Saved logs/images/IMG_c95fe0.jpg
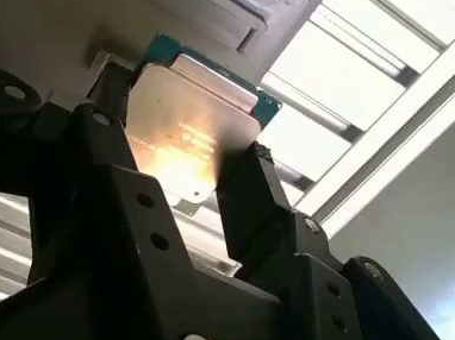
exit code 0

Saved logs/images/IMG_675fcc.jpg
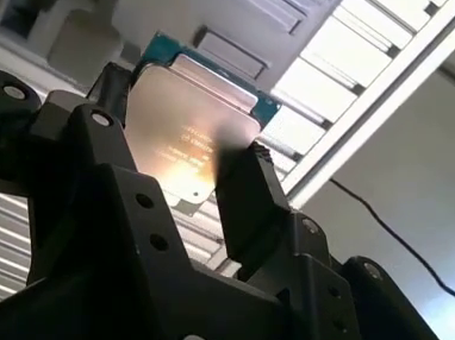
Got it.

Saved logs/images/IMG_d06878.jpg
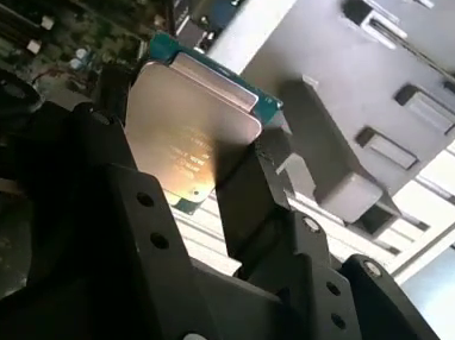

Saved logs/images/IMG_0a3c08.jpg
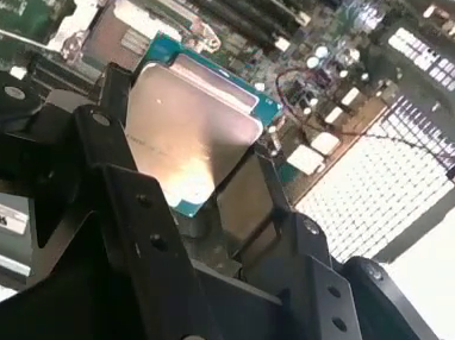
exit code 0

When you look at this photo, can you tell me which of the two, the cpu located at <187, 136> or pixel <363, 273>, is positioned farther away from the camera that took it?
The cpu located at <187, 136>
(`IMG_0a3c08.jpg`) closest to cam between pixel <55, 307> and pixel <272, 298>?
Pixel <55, 307>
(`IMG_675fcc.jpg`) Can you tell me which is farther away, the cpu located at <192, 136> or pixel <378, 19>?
Pixel <378, 19>
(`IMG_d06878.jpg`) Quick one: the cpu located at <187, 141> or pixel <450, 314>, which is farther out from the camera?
Pixel <450, 314>
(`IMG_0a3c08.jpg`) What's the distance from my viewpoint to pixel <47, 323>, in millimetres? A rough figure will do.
Roughly 64 millimetres
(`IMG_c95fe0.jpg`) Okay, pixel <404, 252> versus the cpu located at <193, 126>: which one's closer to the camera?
The cpu located at <193, 126>
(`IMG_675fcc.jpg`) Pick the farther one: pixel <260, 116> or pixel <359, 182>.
Pixel <359, 182>
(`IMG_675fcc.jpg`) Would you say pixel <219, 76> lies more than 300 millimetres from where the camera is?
No
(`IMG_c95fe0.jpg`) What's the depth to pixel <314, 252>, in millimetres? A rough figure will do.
Roughly 115 millimetres
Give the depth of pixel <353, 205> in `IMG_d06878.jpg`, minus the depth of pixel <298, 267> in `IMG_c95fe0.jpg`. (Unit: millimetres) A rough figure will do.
182 millimetres
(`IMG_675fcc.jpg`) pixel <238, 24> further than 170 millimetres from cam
Yes
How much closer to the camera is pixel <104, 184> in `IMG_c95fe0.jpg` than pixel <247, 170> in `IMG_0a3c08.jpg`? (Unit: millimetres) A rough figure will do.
61 millimetres
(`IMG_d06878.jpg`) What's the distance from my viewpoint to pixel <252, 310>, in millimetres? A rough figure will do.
Roughly 87 millimetres
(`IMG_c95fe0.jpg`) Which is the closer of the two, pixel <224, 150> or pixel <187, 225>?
Pixel <224, 150>
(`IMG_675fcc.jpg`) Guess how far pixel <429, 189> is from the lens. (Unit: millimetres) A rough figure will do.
Roughly 1584 millimetres
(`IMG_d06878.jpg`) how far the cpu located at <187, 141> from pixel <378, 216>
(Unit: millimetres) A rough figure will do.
Roughly 340 millimetres
